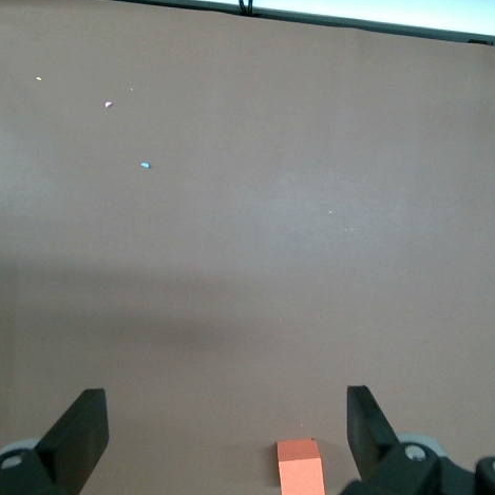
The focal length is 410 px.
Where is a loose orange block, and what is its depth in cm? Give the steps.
Location: (300, 465)
Edge pixels: (279, 470), (322, 465)
Span in the image = sqrt((322 - 279)^2 + (470 - 465)^2) = 43 px
Actual span ≈ 6.1 cm
Depth = focal length * actual span / span in the image = 410 * 6.1 / 43 = 58.2 cm
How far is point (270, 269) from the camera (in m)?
0.620
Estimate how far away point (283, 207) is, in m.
0.618
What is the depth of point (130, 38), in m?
0.610
